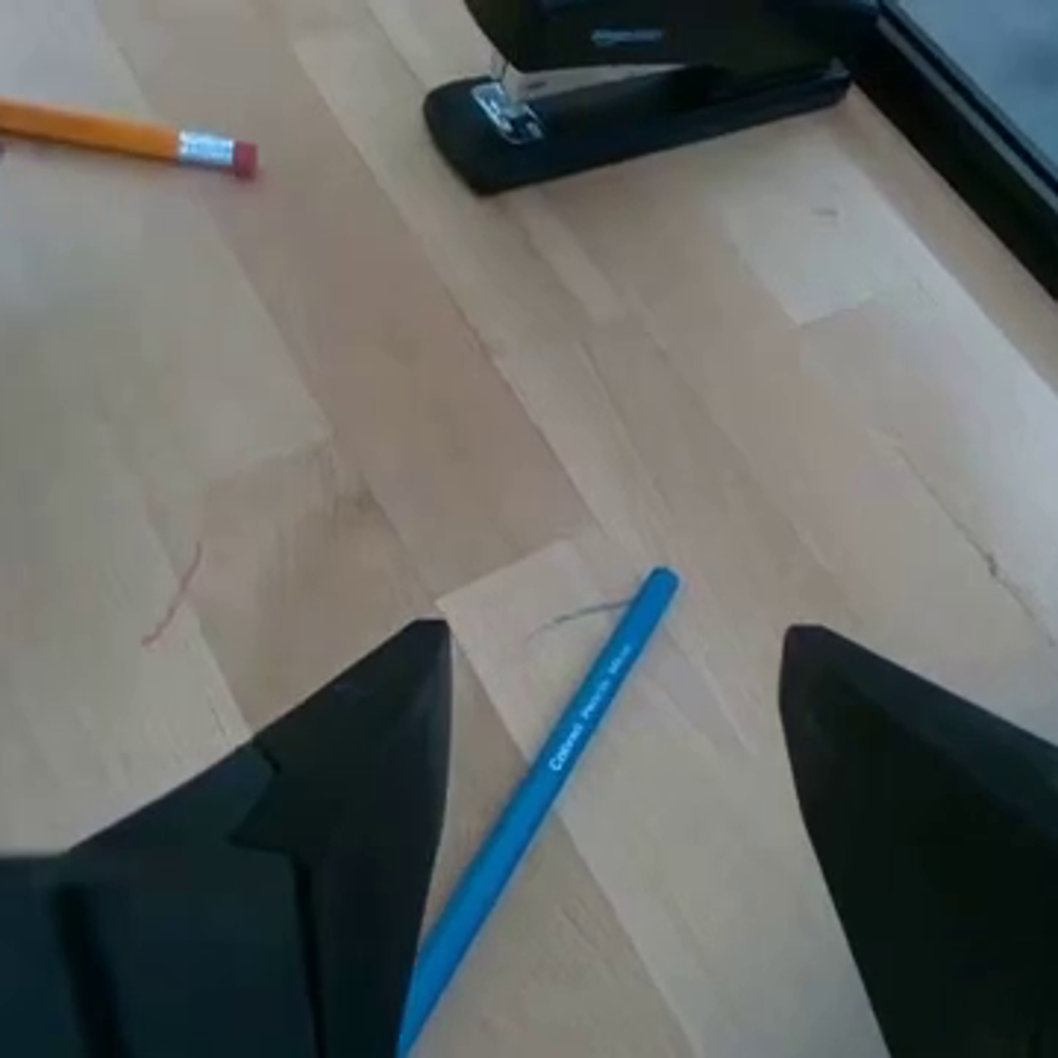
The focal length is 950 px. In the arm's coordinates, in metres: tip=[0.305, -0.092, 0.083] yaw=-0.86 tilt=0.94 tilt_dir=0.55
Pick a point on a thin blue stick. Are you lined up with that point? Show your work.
Thin blue stick: at (480, 883)
Where the gripper would land if it went straight down: (477, 860)
Gap right in the picture ~ 0.001 m
Gap up in the picture ~ -0.005 m
Picture right, in the arm's axes = (cos(yaw), sin(yaw)) = (cos(-0.86), sin(-0.86)) = (0.652, -0.758)
Picture up, in the arm's axes = (-sin(yaw), cos(yaw)) = (0.758, 0.652)
Move = gap right * picture right + gap up * picture up = 0.001 * (0.652, -0.758) + (-0.005) * (0.758, 0.652) = (-0.003, -0.004) m
Target = tip + move = (0.305, -0.092) + (-0.003, -0.004) = (0.302, -0.096) m
Distance to move = sqrt((-0.003)**2 + (-0.004)**2) = 0.005 m
Lined up (within 0.02 m)? 0.005 < 0.02, so yes
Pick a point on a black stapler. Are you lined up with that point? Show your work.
Black stapler: at (592, 57)
Where the gripper would land if it went straight down: (477, 860)
Gap right in the picture ~ 0.017 m
Gap up in the picture ~ 0.194 m
Picture right, in the arm's axes = (cos(yaw), sin(yaw)) = (cos(-0.86), sin(-0.86)) = (0.652, -0.758)
Picture up, in the arm's axes = (-sin(yaw), cos(yaw)) = (0.758, 0.652)
Move = gap right * picture right + gap up * picture up = 0.017 * (0.652, -0.758) + 0.194 * (0.758, 0.652) = (0.158, 0.114) m
Target = tip + move = (0.305, -0.092) + (0.158, 0.114) = (0.463, 0.022) m
Distance to move = sqrt(0.158**2 + 0.114**2) = 0.195 m
Lined up (within 0.02 m)? 0.195 >= 0.02, so no
